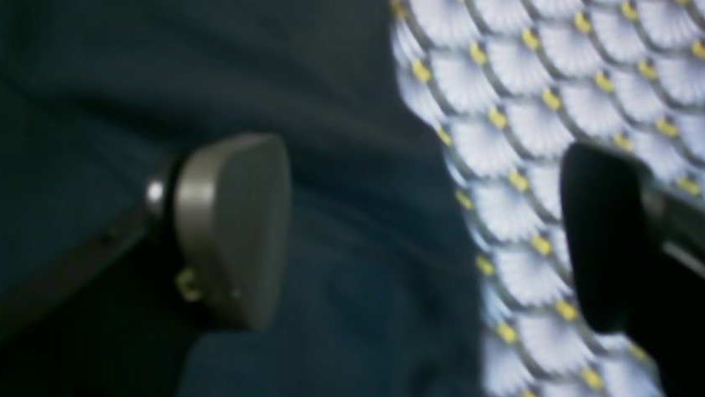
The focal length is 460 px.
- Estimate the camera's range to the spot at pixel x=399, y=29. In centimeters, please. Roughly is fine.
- Maybe 19cm.
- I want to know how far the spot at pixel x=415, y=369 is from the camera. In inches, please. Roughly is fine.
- Close to 7in.
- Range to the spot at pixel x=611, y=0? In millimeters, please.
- It's about 196mm away.
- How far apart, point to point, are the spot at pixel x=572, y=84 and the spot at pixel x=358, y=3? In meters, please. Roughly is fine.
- The distance is about 0.10m.
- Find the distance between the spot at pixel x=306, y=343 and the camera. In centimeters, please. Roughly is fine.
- 17cm, roughly.
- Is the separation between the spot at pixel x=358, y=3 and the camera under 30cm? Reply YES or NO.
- YES.
